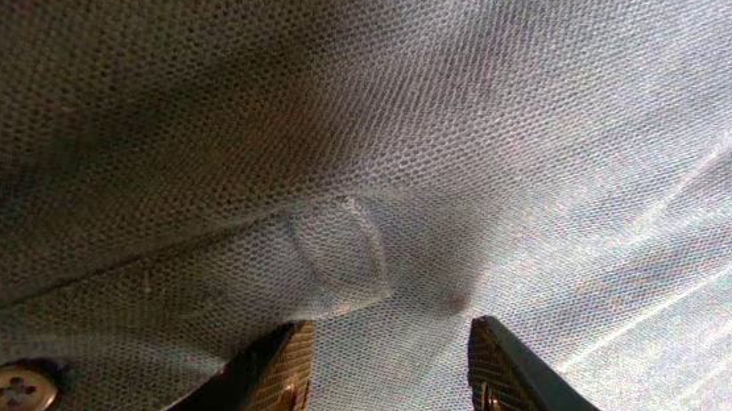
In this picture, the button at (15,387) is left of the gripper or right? left
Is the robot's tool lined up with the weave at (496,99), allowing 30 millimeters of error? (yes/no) no
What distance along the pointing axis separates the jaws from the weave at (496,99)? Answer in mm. 13
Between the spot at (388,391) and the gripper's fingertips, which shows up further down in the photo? the spot at (388,391)
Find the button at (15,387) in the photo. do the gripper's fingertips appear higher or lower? higher
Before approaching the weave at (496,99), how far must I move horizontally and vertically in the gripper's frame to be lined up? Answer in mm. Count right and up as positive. [21, 49]
